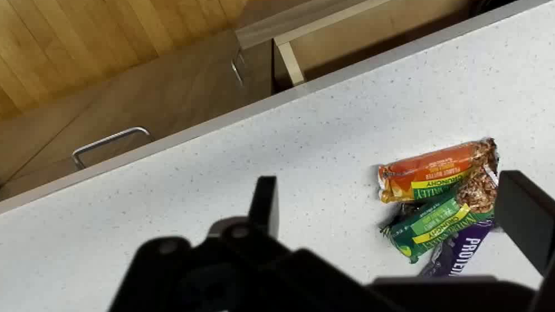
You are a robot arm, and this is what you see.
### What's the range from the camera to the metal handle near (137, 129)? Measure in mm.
approximately 511 millimetres

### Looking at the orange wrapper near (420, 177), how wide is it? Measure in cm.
approximately 4.2 centimetres

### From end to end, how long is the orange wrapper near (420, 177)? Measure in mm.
approximately 120 millimetres

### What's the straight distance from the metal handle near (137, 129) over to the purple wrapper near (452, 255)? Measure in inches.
approximately 15.9 inches

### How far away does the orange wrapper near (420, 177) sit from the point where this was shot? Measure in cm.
approximately 40.8 centimetres

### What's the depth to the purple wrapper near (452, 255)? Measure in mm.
approximately 452 millimetres

